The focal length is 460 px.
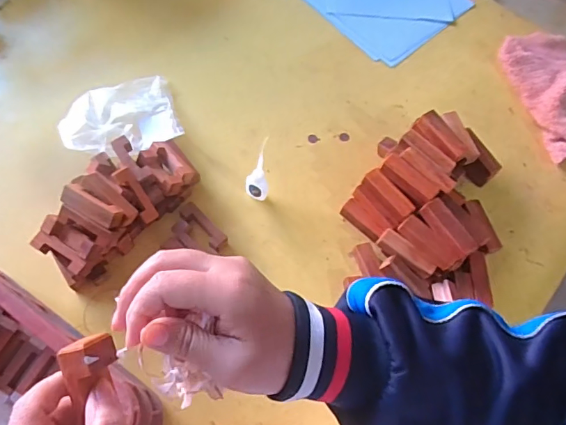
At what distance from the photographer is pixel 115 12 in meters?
0.780

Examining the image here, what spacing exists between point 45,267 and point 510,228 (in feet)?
2.167

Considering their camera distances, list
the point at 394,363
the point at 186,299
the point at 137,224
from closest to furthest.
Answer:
the point at 186,299, the point at 394,363, the point at 137,224

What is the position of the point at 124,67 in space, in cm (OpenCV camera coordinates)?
(-26.3, -24.0, 73.7)

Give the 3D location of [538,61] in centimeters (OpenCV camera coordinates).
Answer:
(41.5, -24.6, 77.9)

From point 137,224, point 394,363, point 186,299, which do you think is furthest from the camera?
point 137,224

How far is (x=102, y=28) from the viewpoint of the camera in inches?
30.02

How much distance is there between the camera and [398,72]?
784 mm

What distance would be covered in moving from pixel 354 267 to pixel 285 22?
1.506ft

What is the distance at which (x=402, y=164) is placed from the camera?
0.611m

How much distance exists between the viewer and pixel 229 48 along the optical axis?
779 millimetres

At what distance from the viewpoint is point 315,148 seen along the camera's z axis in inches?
27.89

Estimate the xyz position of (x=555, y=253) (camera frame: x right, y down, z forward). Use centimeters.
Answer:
(37.9, 5.7, 66.8)

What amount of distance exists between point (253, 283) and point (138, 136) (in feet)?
1.655

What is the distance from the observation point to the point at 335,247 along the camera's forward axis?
64.8 cm

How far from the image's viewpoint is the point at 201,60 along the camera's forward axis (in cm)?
76.3

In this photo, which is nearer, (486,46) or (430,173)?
(430,173)

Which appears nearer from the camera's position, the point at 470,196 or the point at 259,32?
the point at 470,196

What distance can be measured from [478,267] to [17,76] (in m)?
0.760

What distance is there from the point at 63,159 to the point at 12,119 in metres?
0.108

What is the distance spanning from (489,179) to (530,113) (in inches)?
6.47

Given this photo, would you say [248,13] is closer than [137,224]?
No

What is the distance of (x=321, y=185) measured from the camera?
686 millimetres
